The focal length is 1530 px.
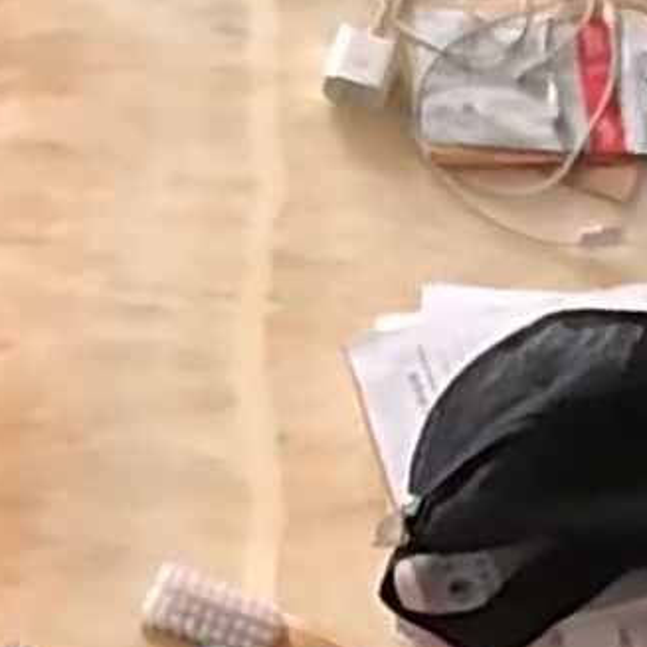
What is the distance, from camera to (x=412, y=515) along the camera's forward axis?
774 mm

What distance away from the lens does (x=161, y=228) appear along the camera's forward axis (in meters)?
0.931

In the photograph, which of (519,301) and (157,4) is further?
(157,4)

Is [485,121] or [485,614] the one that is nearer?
[485,614]

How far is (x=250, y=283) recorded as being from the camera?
0.919m

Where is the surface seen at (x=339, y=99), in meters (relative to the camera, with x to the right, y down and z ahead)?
(0.010, -0.147, 0.996)

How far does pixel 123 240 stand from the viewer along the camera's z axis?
92.4 centimetres

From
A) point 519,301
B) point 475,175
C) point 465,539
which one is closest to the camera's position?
point 465,539

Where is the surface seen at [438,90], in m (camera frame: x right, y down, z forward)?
(0.075, -0.153, 0.992)

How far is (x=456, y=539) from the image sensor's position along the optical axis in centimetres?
77.5

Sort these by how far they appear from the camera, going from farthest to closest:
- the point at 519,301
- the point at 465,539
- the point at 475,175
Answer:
the point at 475,175 > the point at 519,301 > the point at 465,539

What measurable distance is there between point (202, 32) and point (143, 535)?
0.361 m

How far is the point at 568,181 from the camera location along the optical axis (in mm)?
976

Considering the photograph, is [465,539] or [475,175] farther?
[475,175]

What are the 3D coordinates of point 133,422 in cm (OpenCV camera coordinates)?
(-10.6, 5.5, 86.0)

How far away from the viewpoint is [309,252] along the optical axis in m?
0.938

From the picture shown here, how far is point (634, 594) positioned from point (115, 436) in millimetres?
291

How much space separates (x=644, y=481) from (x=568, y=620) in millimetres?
79

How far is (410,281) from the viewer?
93.6 centimetres

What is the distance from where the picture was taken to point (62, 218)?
36.78 inches

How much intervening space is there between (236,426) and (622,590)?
0.231 metres

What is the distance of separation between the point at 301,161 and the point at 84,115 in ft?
0.470

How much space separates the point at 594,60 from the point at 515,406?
0.334 m
